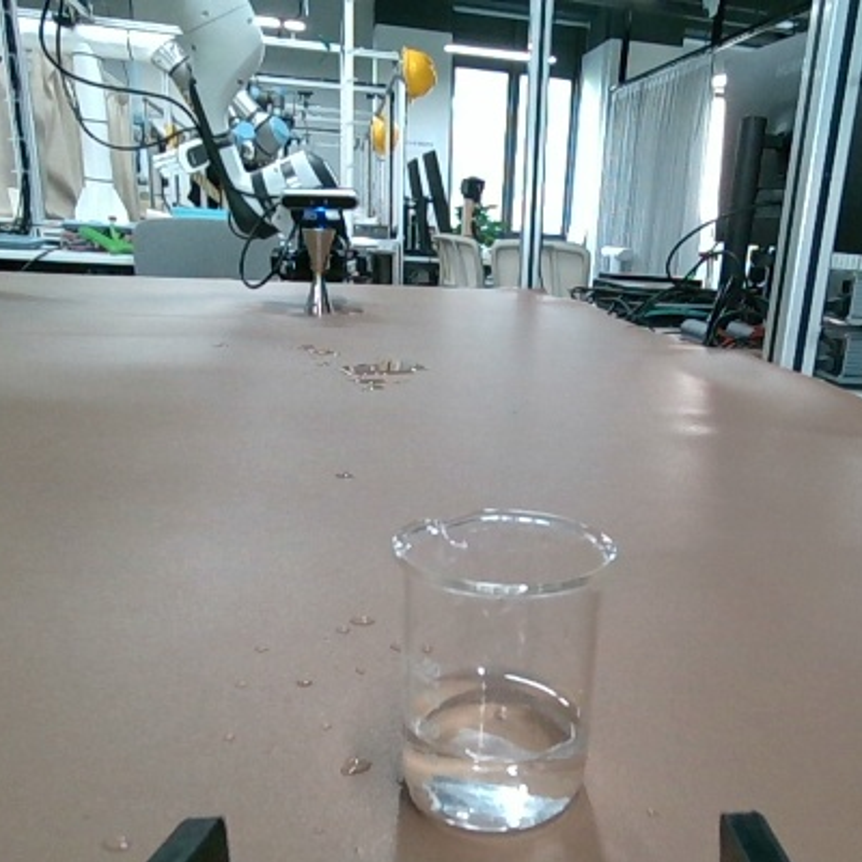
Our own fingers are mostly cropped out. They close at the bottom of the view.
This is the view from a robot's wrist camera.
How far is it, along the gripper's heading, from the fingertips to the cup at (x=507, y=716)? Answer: 23 millimeters.
